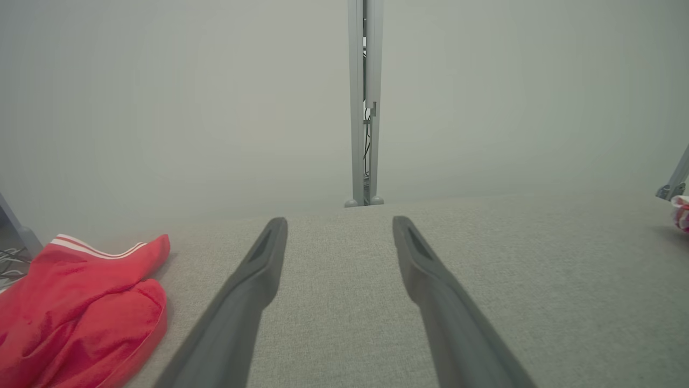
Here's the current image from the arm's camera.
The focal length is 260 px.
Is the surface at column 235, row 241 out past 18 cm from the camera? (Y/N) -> Y
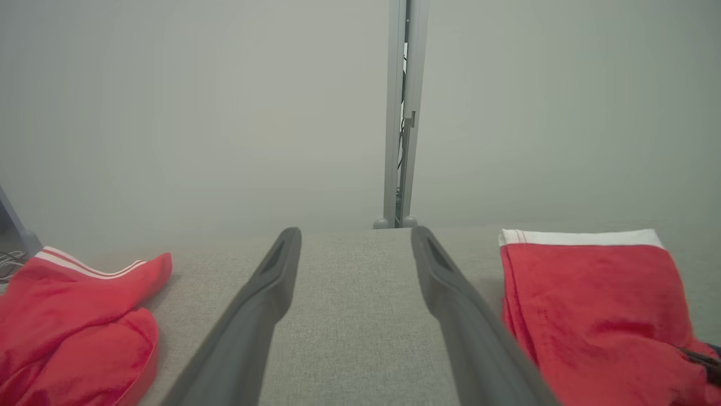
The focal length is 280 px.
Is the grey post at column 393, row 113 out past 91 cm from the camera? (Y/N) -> N
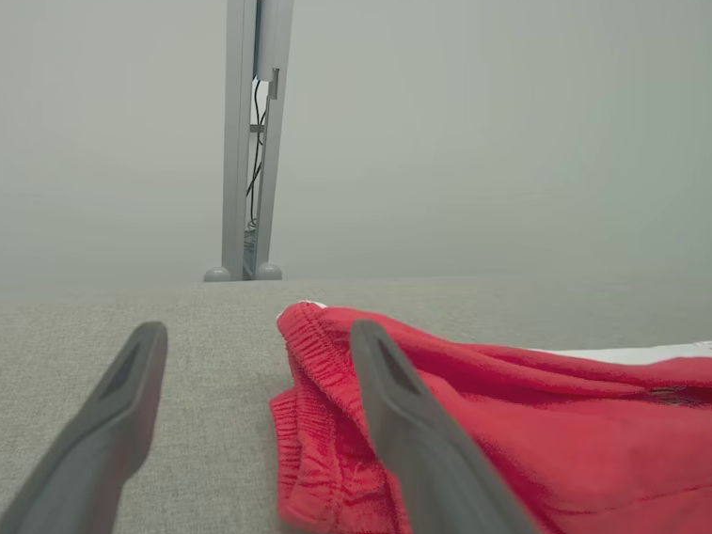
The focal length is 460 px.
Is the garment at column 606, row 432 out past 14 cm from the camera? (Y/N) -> Y
